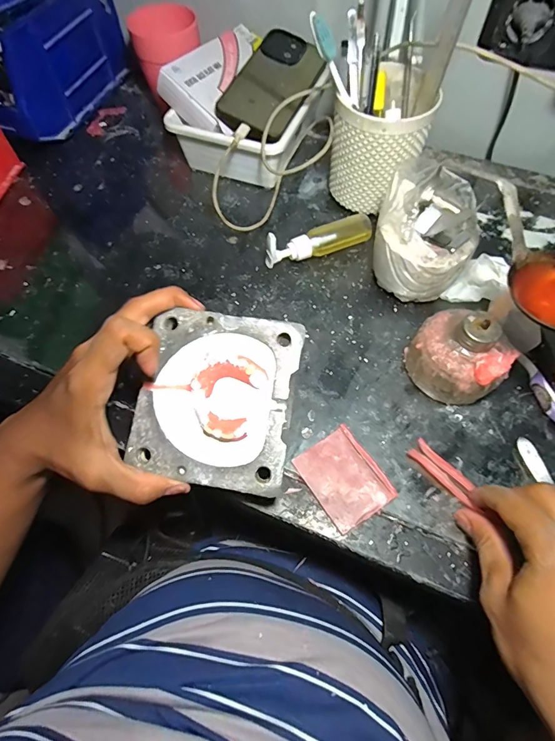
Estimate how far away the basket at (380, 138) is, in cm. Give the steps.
Endpoints: (381, 62), (381, 203)
Actual size ~ 14.7 cm
Apparent size = 203 - 62 = 141 px
Focal length ~ 400 px
Distance from the camera = focal length * actual size / apparent size = 400 * 14.7 / 141 = 41.7 cm
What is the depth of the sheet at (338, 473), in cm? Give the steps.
Endpoints: (318, 442), (370, 517)
Actual size ~ 7.3 cm
Apparent size = sqrt((370 - 318)**2 + (517 - 442)**2) = 91 px
Distance from the camera = focal length * actual size / apparent size = 400 * 7.3 / 91 = 32.1 cm
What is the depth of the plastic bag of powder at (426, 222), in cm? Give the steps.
Endpoints: (426, 158), (426, 302)
Actual size ~ 13.4 cm
Apparent size = 302 - 158 = 144 px
Distance from the camera = focal length * actual size / apparent size = 400 * 13.4 / 144 = 37.2 cm
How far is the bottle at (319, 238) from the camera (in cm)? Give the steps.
Endpoints: (266, 251), (371, 227)
Actual size ~ 11.2 cm
Apparent size = sqrt((371 - 266)**2 + (251 - 227)**2) = 108 px
Distance from the camera = focal length * actual size / apparent size = 400 * 11.2 / 108 = 41.5 cm
